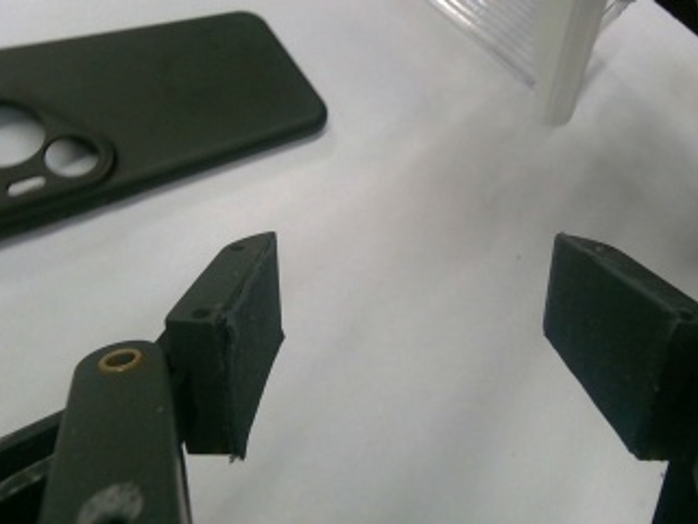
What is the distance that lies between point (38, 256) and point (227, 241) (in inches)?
2.59

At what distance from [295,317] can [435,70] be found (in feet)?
0.592

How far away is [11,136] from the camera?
0.180m

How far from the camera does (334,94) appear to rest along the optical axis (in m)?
0.248

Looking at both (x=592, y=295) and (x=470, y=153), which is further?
(x=470, y=153)

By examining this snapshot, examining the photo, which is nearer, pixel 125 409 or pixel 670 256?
pixel 125 409

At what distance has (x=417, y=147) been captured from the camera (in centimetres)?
25.1

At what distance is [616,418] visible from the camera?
0.082m

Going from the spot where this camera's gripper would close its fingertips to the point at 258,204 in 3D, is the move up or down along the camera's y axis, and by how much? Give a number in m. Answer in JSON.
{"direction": "up", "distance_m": 0.032}

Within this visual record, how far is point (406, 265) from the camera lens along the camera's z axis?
21.7 centimetres

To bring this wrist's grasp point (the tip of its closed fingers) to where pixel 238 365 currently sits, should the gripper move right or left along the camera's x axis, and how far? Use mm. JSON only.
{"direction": "left", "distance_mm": 32}

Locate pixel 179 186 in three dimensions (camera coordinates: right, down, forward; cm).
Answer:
(-7.0, -3.1, 19.8)

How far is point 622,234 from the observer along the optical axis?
27.3 cm

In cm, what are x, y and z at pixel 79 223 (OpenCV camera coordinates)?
(-10.1, -1.4, 17.9)

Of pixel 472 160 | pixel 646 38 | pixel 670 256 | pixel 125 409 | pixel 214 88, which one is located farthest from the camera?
pixel 646 38

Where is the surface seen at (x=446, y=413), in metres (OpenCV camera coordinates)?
(0.040, 0.062, 0.192)

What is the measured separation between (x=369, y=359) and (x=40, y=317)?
0.119m

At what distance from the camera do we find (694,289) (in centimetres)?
27.4

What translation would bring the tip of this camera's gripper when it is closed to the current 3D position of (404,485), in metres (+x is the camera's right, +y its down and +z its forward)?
(0.006, 0.077, 0.063)

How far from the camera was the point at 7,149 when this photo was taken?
17.8 centimetres

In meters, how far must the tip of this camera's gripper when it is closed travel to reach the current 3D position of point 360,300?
0.091

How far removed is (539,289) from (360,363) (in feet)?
0.348

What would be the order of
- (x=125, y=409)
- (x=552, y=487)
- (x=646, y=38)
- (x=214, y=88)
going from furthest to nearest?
(x=646, y=38) > (x=214, y=88) > (x=552, y=487) > (x=125, y=409)

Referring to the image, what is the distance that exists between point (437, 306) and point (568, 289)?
0.368 ft

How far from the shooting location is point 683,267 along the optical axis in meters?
0.279

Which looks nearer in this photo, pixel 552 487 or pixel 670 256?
pixel 552 487

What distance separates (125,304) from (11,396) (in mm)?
43
